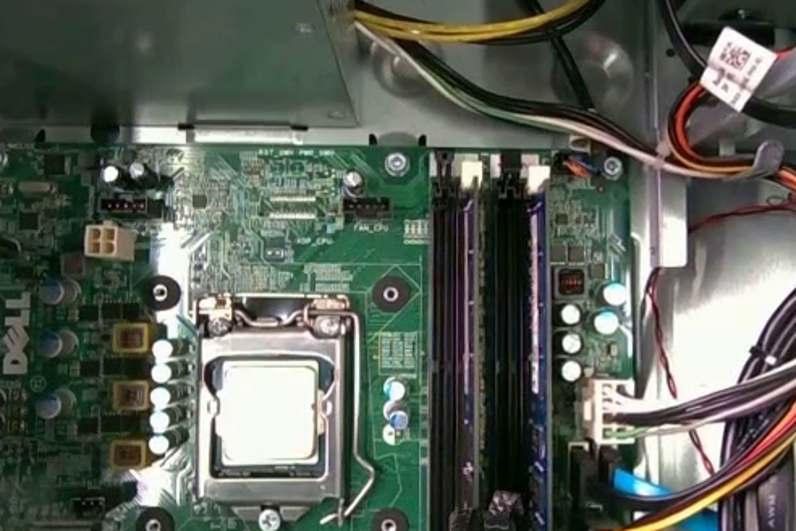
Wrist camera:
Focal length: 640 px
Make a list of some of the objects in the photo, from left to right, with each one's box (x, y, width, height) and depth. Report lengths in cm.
silver capacitor: [37, 329, 41, 30]; 20.2 cm
silver capacitor: [39, 278, 42, 30]; 20.3 cm
silver capacitor: [149, 406, 40, 28]; 19.9 cm
silver capacitor: [149, 427, 40, 30]; 19.8 cm
silver capacitor: [150, 382, 43, 28]; 20.0 cm
silver capacitor: [150, 361, 41, 24]; 20.0 cm
silver capacitor: [152, 338, 39, 25]; 20.0 cm
silver capacitor: [557, 332, 27, 24]; 20.1 cm
silver capacitor: [560, 359, 24, 25]; 20.0 cm

